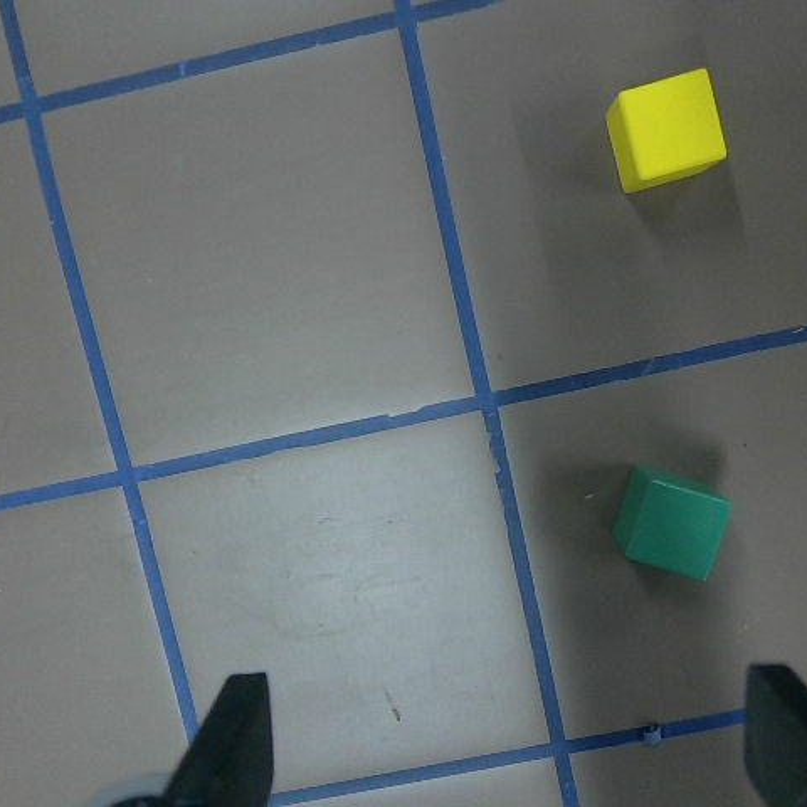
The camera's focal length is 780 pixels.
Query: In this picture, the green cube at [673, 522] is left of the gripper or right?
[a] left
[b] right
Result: b
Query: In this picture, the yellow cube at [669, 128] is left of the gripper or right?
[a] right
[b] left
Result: a
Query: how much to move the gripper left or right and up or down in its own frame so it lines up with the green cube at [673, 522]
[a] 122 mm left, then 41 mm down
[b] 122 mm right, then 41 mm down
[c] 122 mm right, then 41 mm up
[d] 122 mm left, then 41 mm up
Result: b
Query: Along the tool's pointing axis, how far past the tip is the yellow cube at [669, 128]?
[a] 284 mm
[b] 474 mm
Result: a
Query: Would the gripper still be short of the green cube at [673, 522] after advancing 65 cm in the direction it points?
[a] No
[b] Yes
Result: a
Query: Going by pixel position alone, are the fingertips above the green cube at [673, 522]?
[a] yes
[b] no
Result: b
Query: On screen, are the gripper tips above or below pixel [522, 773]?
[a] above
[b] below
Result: a
